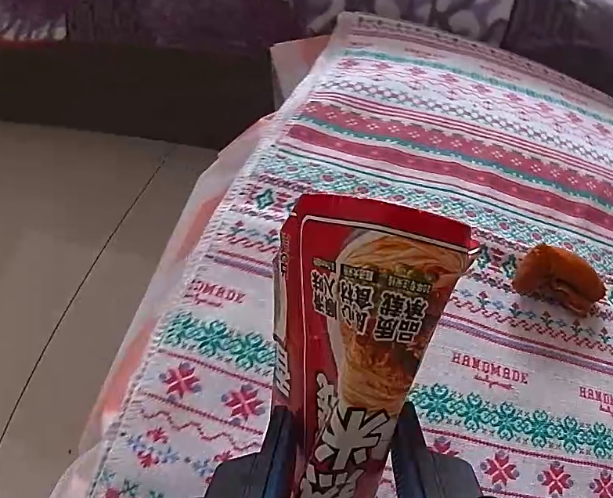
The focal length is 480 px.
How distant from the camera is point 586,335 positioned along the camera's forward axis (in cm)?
22.5

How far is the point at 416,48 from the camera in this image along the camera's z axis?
1.378ft

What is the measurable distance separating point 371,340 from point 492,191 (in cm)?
23.6

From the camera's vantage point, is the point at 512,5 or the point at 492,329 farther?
the point at 512,5

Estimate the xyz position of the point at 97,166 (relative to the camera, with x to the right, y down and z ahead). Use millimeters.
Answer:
(-322, -133, 690)

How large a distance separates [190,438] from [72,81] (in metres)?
0.66

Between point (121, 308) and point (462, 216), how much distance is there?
1.344 ft

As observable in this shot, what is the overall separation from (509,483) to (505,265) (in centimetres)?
12.3

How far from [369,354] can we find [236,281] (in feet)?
0.50

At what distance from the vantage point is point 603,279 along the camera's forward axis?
0.25 meters

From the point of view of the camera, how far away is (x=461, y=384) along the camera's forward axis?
203 millimetres

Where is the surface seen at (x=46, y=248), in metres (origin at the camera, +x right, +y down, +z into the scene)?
(-0.349, -0.009, 0.582)

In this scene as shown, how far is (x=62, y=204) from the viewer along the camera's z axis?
2.087 feet

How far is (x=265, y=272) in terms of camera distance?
0.24 meters

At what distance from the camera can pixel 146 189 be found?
2.163ft

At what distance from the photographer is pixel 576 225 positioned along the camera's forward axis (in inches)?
10.96

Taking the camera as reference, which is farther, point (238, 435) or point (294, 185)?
point (294, 185)

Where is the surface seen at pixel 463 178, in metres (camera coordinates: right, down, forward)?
(0.099, -0.046, 0.295)

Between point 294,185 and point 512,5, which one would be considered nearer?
point 294,185

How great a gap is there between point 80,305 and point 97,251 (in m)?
0.08

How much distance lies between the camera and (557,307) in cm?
23.5

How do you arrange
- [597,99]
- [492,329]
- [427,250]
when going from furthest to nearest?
[597,99] → [492,329] → [427,250]

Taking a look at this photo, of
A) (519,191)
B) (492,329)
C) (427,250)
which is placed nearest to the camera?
(427,250)
